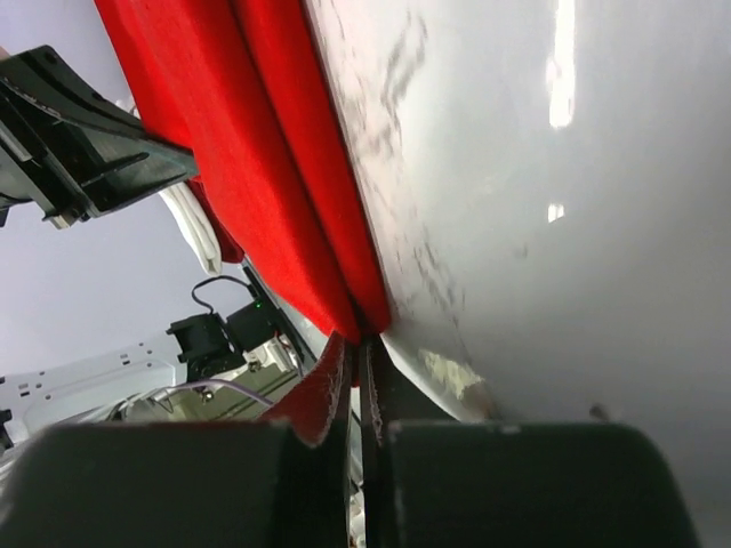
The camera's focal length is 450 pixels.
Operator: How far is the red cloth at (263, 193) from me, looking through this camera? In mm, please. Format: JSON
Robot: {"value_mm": 112}
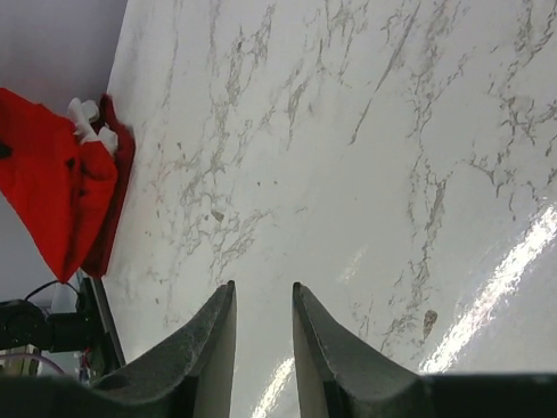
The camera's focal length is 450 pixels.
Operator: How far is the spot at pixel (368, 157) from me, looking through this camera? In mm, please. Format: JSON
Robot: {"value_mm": 274}
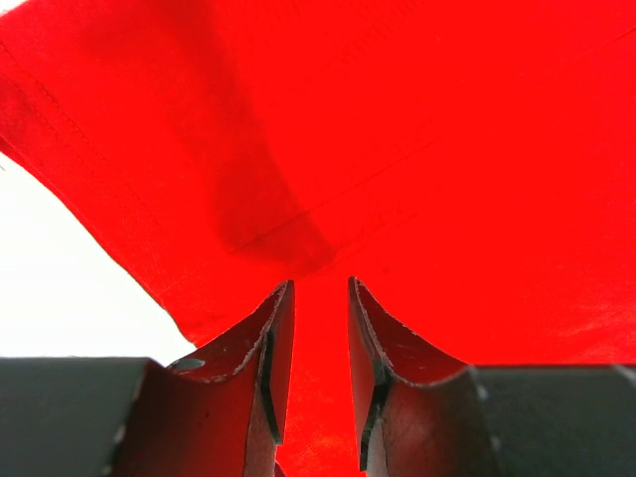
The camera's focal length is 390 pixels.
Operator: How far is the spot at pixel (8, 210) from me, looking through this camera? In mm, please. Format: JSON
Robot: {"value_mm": 153}
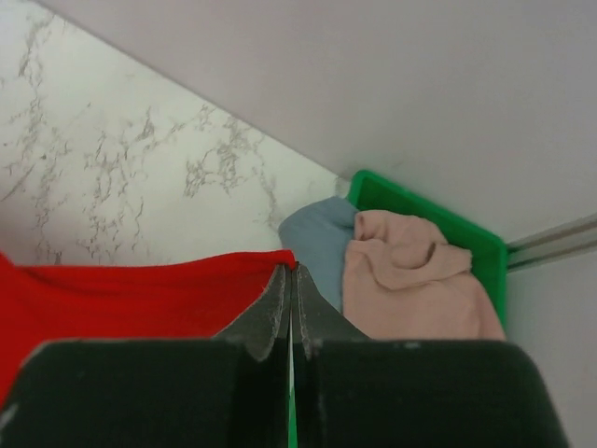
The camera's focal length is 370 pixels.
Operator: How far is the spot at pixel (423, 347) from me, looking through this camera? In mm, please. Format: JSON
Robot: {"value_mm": 34}
